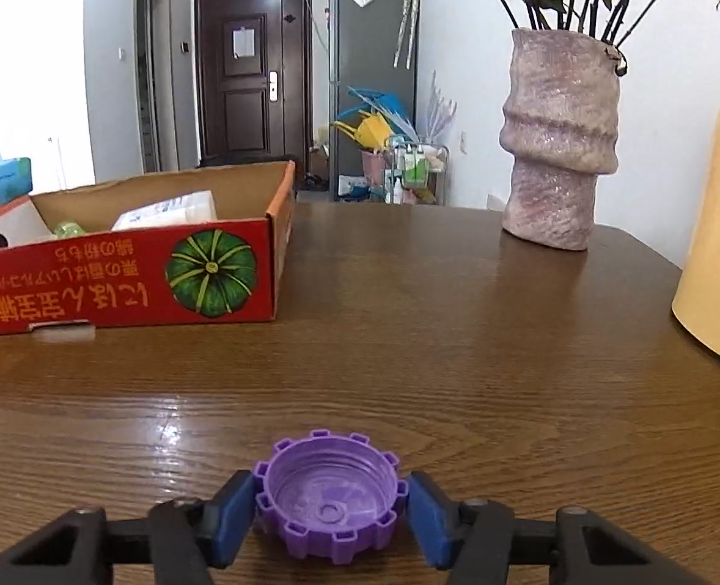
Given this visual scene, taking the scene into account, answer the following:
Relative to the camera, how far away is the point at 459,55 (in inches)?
69.61

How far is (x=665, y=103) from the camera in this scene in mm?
557

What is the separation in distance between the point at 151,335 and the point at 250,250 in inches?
3.45

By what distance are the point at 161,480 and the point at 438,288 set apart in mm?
250

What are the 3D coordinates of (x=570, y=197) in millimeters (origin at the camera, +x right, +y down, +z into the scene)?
(226, -110, 450)

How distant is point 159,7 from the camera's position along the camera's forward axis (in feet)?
10.53

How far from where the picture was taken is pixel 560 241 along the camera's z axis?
468 mm

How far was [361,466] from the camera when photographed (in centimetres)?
14.7

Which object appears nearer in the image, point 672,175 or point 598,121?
point 598,121

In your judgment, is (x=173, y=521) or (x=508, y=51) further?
(x=508, y=51)

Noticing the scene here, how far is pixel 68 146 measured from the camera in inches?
90.40

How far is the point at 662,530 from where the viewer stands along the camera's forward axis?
146 mm

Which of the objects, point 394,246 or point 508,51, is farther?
point 508,51

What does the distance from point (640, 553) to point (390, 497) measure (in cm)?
8.3

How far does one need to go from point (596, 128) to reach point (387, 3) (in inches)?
106.68

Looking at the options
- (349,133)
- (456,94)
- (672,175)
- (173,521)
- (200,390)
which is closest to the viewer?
(173,521)

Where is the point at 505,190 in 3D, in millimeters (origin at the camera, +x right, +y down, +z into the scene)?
(445, -325, 1333)

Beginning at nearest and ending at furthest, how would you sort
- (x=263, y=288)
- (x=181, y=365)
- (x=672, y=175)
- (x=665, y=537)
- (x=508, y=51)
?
(x=665, y=537) < (x=181, y=365) < (x=263, y=288) < (x=672, y=175) < (x=508, y=51)

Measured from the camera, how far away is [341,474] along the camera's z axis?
14.7cm

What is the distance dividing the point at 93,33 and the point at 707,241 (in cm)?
310.3

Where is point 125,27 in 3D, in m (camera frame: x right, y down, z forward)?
(-1.605, -2.010, 2.572)

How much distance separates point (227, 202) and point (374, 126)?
2213 millimetres

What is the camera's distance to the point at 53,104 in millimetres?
2165
